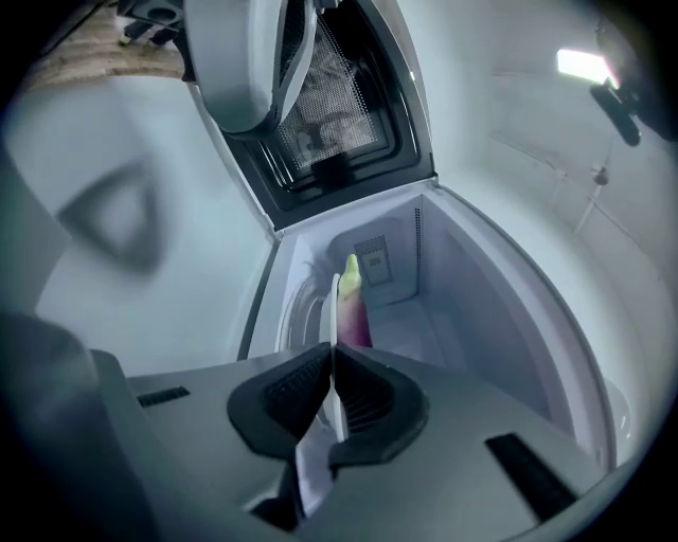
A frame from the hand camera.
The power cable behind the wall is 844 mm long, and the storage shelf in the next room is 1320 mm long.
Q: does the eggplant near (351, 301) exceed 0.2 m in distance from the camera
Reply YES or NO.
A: NO
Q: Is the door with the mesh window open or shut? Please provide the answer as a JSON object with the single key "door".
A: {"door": "open"}
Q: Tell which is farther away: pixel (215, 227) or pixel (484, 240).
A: Pixel (215, 227) is deeper.
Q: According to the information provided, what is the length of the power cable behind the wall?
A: The power cable behind the wall is 844 mm long.
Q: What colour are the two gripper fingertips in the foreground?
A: Black
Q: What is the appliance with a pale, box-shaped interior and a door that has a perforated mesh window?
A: A microwave oven
